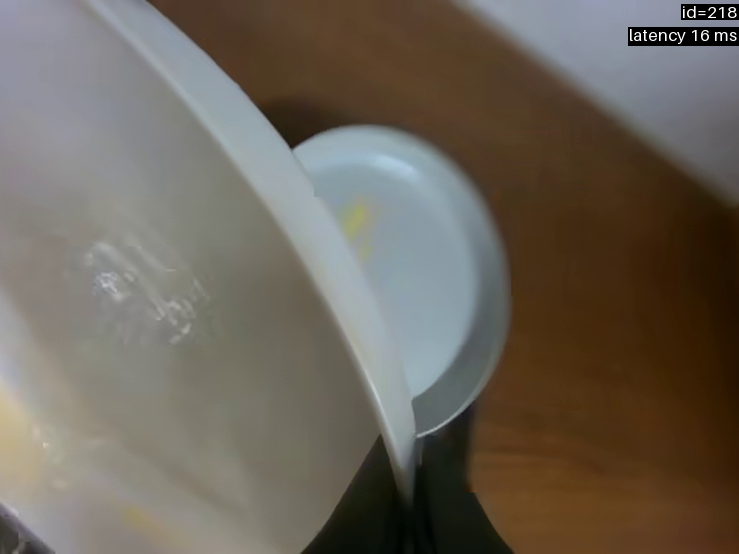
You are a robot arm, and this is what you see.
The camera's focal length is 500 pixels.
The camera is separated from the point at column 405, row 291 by 34 centimetres.
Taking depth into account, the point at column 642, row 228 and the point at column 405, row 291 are 38 centimetres apart.
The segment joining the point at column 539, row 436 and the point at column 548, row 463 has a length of 2 centimetres.
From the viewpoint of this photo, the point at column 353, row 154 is 33 centimetres away.
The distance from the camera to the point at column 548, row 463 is 38 centimetres.
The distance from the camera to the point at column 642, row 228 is 57 centimetres.
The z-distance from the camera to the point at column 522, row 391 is 39 centimetres.
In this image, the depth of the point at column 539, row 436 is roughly 38 centimetres.
